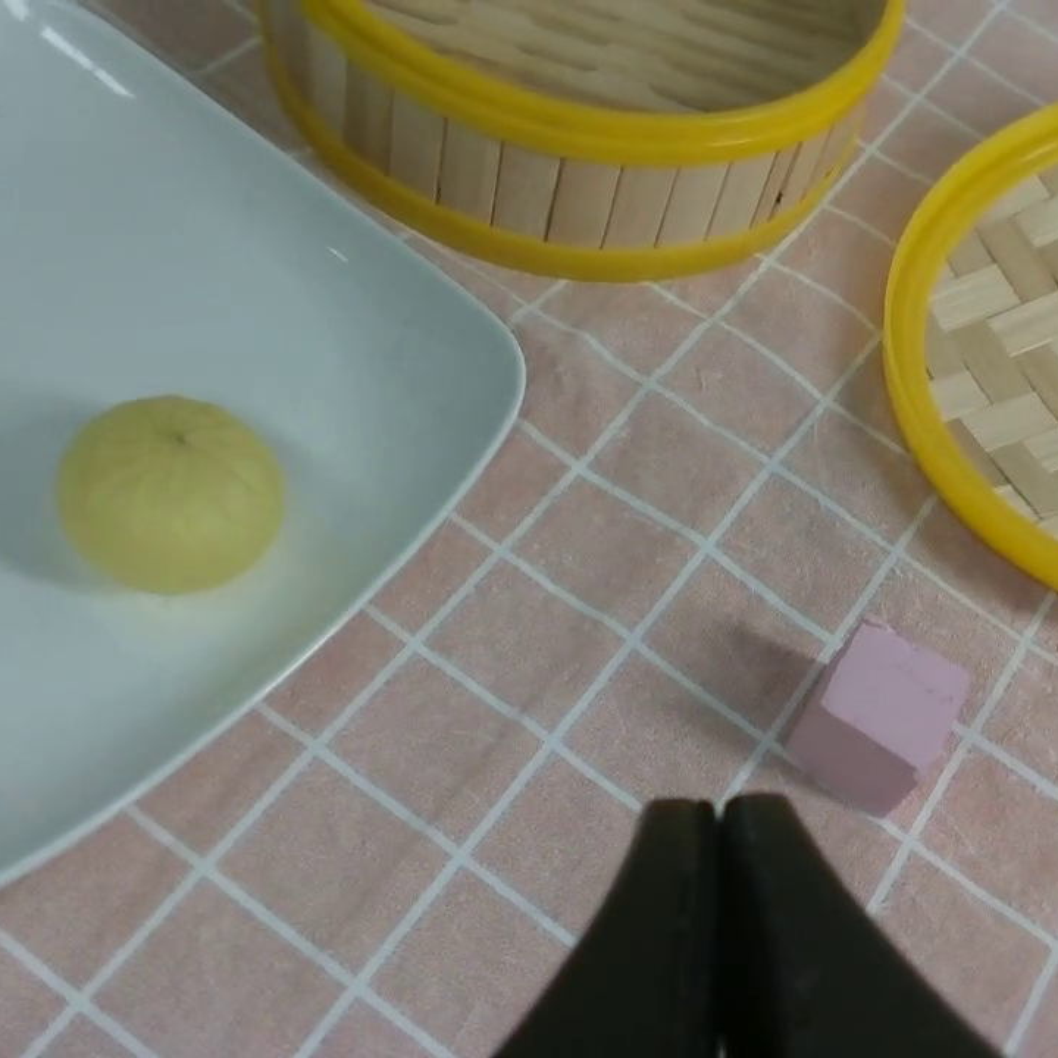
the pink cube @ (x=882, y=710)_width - 37 millimetres
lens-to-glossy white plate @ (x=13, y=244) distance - 414 millimetres
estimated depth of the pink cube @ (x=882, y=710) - 358 millimetres
